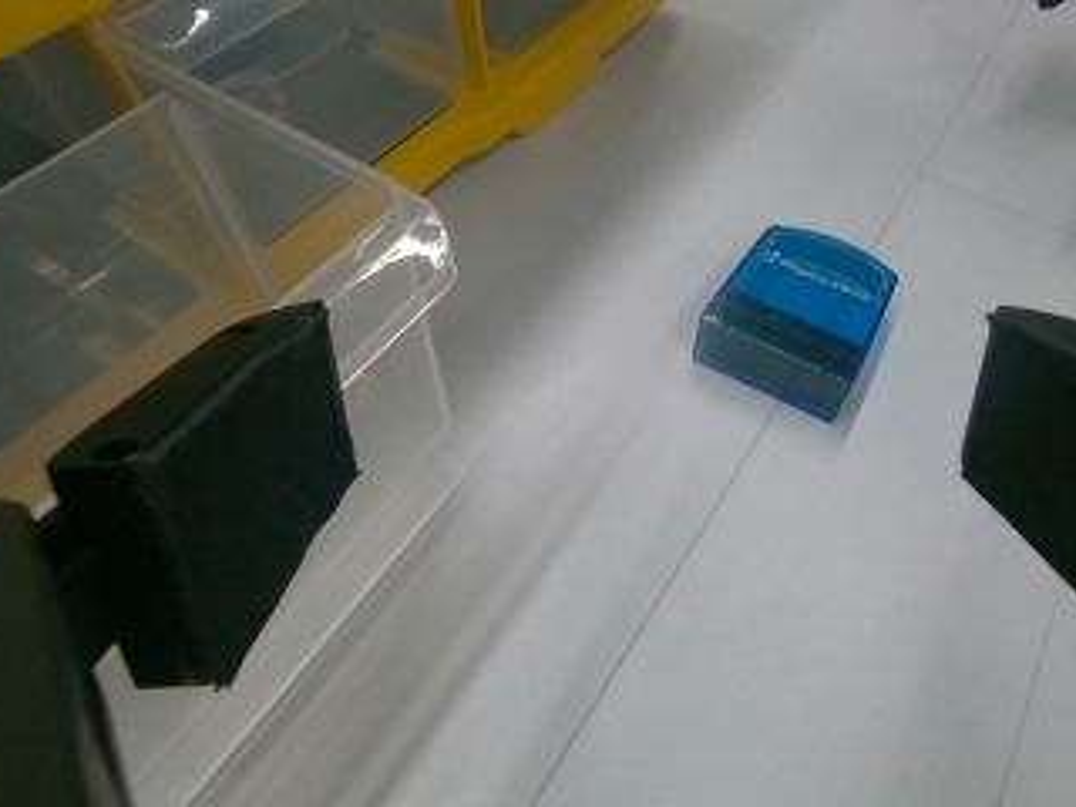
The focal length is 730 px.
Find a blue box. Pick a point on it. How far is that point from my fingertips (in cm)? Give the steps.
Where the fingertips would meet: pixel (640, 372), depth ≈ 10.8 cm
Blue box: pixel (788, 324), depth ≈ 22.5 cm
Ahead = object depth - fingertip depth = 22.5 - 10.8 = 11.7 cm
Right of the fingertips ≈ 5.1 cm
Down from the fingertips ≈ -2.0 cm
Total distance = sqrt(ahead^2 + right^2 + down^2) = sqrt(11.7^2 + 5.1^2 + (-2.0)^2) = 12.9 cm
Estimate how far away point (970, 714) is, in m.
0.18
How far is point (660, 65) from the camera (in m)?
0.34
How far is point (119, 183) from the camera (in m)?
0.17
